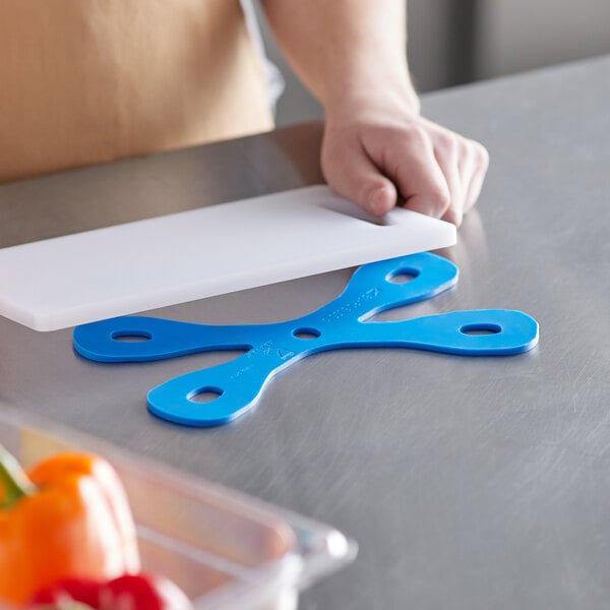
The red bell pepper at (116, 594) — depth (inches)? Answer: about 37.9 inches
